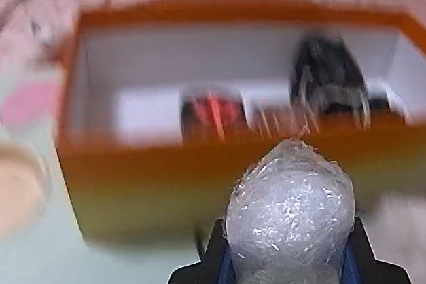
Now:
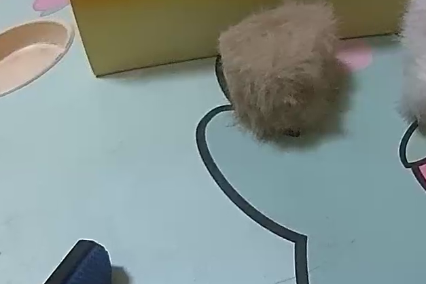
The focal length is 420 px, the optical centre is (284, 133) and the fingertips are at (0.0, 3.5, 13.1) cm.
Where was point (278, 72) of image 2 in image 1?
out of view
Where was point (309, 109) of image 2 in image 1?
out of view
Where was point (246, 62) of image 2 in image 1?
out of view
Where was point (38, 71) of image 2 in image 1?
[18, 219]
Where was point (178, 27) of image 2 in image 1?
[165, 211]
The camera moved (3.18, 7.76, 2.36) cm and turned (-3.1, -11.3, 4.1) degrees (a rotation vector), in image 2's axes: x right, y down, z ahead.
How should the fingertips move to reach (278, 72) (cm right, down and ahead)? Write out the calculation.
In image 1: out of view, so can't triangulate
Depth: about 14.3 cm
Right of the camera = (x - centre x) * depth / focal length = (278 - 284) * 14.3 / 420 = -0.2 cm
Down from the camera = (y - centre y) * depth / focal length = (72 - 133) * 14.3 / 420 = -2.1 cm
From the fingertips = (right, down, depth) - fingertips = (-0.2, -2.1, 14.3) - (0.0, 3.5, 13.1) = (-0.2, -5.6, 1.2) cm
Would closing now pinch that exact spot? no
